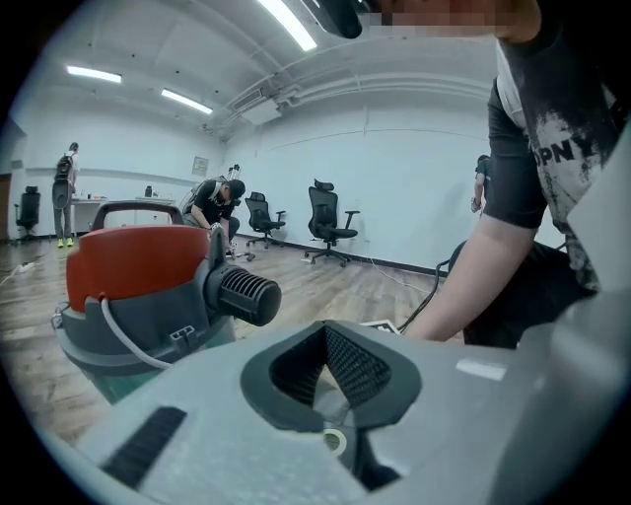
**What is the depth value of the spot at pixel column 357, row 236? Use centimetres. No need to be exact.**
Roughly 230 cm.

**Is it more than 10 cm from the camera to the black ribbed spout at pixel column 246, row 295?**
Yes

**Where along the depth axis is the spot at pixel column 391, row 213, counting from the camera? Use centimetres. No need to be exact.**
Somewhere near 202 cm.

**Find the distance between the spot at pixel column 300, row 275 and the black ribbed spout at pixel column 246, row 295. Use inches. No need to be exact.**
My estimate is 51 in.

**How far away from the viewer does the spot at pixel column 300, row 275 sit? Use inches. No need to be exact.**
Roughly 56 in from the viewpoint.

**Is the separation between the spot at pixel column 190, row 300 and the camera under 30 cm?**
Yes

